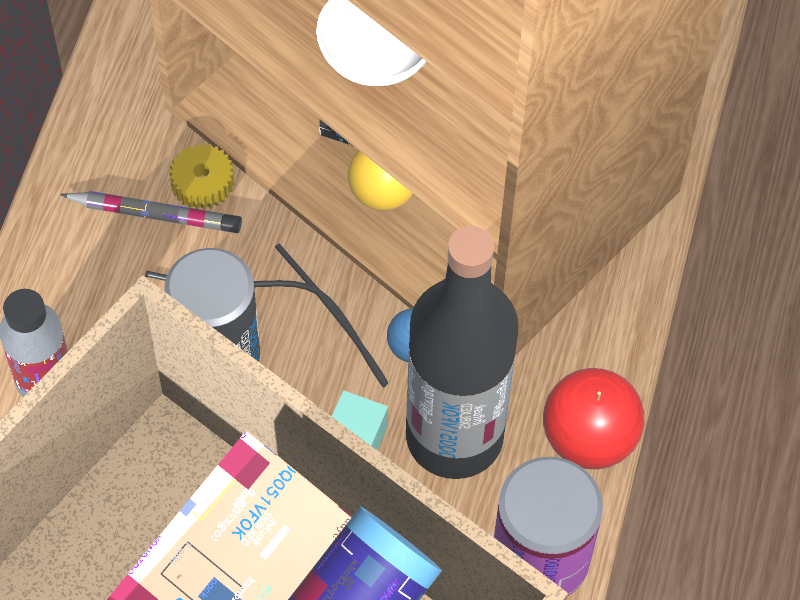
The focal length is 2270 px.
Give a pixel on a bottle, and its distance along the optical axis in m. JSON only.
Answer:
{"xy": [30, 338], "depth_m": 1.673}

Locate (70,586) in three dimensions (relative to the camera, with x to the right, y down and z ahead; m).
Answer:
(-0.245, 0.213, 1.686)

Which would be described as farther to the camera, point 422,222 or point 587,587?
point 422,222

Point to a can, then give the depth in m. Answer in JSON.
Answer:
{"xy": [551, 518], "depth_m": 1.602}

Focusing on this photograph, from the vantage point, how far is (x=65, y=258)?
1.817 metres

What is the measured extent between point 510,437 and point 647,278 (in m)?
0.180

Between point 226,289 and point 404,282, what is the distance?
0.187 m

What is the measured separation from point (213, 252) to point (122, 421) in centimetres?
15.3

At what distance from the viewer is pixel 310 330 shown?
1.790m

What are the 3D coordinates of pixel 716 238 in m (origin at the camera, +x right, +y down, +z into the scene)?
(0.394, -0.076, 2.821)

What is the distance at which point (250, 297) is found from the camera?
1669 millimetres

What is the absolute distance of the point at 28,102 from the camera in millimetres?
2540

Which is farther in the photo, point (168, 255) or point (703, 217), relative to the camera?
point (703, 217)

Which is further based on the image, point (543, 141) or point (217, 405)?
point (217, 405)

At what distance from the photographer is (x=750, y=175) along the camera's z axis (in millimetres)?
2864

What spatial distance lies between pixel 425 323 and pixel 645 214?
32.1 centimetres

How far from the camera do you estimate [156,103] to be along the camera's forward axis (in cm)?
188.6

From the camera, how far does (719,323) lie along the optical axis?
108.91 inches

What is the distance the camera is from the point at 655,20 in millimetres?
1516
